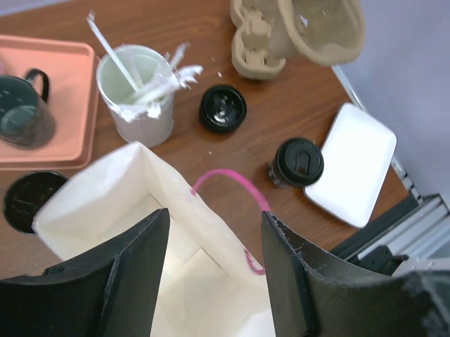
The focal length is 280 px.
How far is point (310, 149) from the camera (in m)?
0.471
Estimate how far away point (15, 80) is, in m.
0.399
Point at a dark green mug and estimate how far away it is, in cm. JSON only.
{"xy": [27, 122], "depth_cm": 38.6}
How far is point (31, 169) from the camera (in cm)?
46.5
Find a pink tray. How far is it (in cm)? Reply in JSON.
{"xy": [69, 62], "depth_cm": 51.0}
